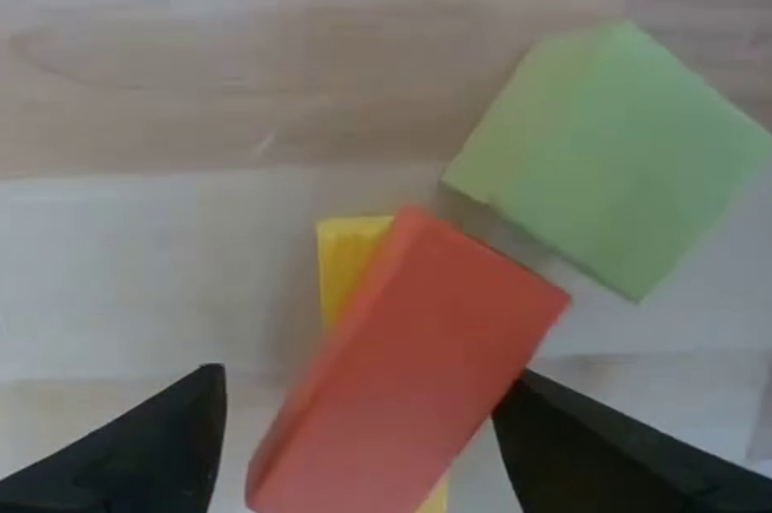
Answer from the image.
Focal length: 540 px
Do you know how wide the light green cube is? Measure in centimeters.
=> 4.3 cm.
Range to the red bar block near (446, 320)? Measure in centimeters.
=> 8.9 cm.
